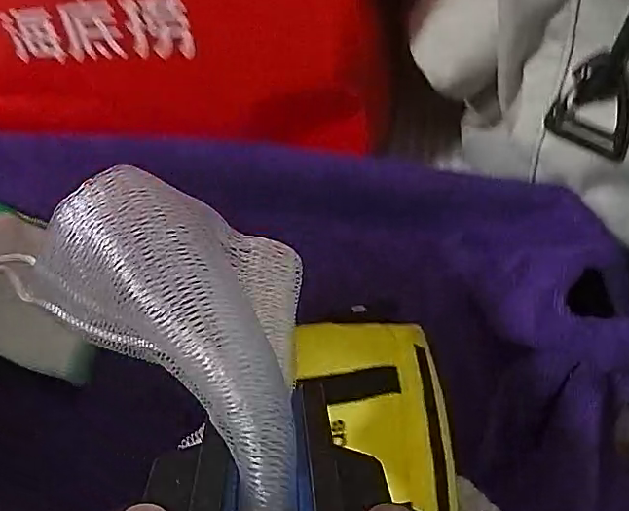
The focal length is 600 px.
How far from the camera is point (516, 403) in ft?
0.645

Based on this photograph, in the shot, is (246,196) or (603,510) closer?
(603,510)

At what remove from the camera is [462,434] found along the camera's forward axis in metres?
0.198

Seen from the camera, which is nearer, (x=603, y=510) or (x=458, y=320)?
(x=603, y=510)

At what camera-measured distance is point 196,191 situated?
260 millimetres

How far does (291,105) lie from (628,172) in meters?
0.136

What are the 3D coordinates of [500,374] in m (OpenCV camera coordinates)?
(0.068, 0.043, 0.207)

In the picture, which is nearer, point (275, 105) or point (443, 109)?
point (275, 105)

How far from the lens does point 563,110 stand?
0.206 meters

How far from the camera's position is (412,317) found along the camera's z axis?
0.230 meters

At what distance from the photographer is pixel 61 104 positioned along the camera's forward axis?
0.870 feet

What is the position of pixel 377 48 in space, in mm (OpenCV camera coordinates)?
(26, -84, 233)

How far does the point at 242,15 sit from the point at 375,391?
5.56 inches

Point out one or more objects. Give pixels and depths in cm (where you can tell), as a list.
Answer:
- white mesh pouch (185, 269)
- towel (499, 269): 22.5 cm

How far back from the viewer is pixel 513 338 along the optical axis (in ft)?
0.664

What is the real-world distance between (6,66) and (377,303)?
20.7 centimetres

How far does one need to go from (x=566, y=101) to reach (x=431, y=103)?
0.297ft

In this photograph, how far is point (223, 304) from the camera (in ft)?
0.353
